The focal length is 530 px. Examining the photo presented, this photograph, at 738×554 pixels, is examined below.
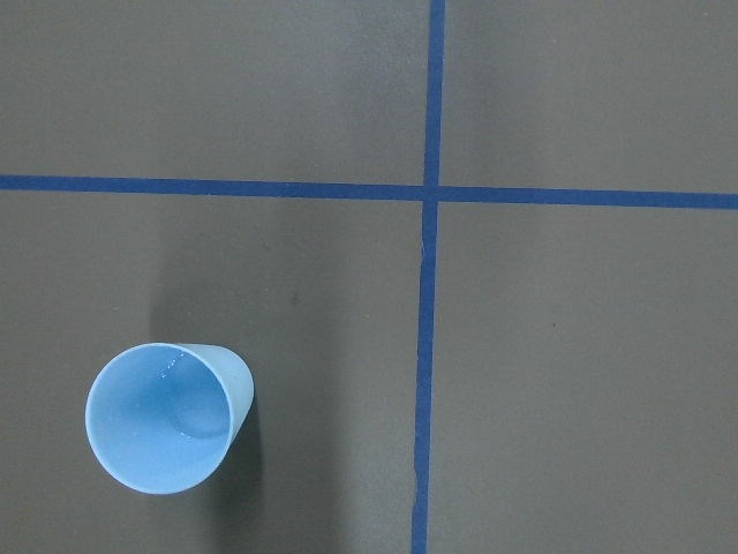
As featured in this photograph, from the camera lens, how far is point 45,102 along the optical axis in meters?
0.36

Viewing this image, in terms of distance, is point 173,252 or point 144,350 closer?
point 144,350

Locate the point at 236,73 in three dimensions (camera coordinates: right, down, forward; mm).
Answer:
(-89, -136, 359)

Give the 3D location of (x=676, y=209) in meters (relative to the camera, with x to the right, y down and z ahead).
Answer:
(0.202, -0.043, 0.349)

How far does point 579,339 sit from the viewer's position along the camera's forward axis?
1.147 ft

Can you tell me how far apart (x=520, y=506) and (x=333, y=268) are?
199 mm

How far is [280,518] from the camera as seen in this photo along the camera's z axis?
355 millimetres

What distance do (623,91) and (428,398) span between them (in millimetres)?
240

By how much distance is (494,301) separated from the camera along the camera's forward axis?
0.35m

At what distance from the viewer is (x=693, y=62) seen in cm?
35.0

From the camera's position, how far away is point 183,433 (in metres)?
0.35

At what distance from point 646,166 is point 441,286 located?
0.16 metres

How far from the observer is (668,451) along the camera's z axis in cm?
34.7

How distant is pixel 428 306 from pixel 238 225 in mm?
138

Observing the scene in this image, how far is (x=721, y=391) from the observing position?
13.63 inches

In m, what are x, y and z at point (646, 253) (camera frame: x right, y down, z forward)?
(0.182, -0.014, 0.349)

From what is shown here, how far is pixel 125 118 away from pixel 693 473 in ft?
1.46

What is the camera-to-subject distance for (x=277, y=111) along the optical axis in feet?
1.17

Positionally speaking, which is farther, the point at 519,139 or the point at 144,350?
the point at 519,139

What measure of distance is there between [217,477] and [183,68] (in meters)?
0.28

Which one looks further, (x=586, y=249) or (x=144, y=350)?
(x=586, y=249)
